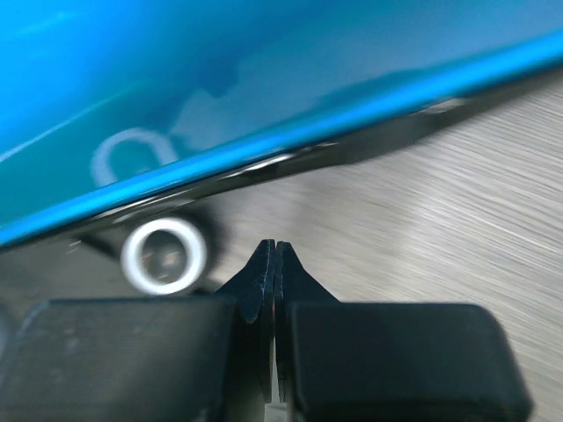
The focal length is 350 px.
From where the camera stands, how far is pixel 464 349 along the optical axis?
3.2 centimetres

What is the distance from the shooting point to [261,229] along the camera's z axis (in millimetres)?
250

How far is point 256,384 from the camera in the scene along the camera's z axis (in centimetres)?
6.7

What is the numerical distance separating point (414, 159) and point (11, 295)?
33.6cm

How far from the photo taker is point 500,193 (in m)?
0.223

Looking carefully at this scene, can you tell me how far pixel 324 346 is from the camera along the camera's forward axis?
3.2 cm

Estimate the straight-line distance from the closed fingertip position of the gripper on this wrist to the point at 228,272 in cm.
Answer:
11.7

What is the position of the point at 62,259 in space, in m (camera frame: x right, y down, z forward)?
(-0.177, 0.039, 0.274)

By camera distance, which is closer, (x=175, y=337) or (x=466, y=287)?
(x=175, y=337)

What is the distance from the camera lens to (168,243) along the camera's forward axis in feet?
0.763

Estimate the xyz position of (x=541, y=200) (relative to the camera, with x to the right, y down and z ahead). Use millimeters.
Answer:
(166, -6, 219)

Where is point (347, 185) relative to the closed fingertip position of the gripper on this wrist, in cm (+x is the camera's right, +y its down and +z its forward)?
(4.8, -3.6, 8.9)

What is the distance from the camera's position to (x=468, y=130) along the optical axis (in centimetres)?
22.4

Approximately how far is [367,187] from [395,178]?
0.065ft

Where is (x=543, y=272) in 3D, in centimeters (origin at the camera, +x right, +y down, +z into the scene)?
(16.9, 4.0, 22.2)

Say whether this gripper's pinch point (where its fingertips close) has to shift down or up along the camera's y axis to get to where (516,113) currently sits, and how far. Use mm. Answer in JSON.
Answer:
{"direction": "up", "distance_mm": 80}

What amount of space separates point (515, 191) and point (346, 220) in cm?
11.0

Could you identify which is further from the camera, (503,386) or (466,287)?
(466,287)

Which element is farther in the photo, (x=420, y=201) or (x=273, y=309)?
(x=420, y=201)

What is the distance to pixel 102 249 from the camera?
0.270 m

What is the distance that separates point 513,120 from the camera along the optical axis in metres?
0.219

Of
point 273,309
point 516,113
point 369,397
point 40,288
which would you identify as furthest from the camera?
point 40,288

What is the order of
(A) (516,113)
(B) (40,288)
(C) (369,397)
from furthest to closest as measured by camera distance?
(B) (40,288)
(A) (516,113)
(C) (369,397)

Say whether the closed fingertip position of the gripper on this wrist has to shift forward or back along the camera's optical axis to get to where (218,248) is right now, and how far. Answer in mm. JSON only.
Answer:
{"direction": "forward", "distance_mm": 107}

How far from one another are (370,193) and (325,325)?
0.693 ft

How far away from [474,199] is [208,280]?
196 mm

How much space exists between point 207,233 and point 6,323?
194 mm
